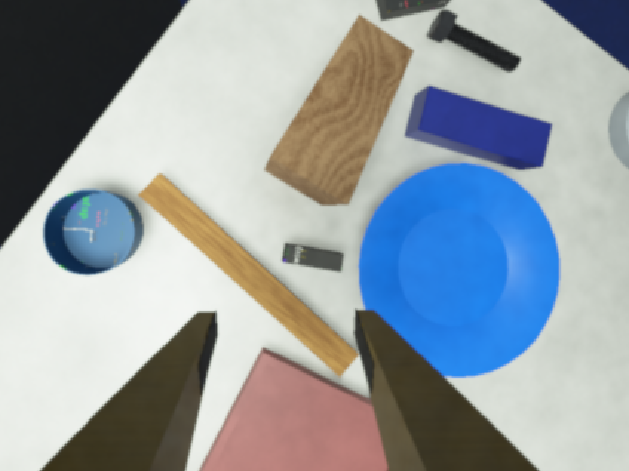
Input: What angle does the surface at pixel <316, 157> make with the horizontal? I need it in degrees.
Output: 26 deg
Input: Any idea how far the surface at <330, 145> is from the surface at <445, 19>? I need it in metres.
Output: 0.170 m
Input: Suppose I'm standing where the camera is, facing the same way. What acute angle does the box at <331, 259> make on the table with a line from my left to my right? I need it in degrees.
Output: 10 deg
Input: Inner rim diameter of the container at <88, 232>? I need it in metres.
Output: 0.064 m
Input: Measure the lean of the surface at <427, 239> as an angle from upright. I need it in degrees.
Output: 90 deg
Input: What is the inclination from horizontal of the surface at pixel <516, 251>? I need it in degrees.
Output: 23 deg
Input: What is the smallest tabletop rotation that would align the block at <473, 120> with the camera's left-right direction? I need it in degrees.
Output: 15 deg
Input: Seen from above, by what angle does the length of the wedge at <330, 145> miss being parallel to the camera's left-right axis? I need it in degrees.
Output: 59 deg
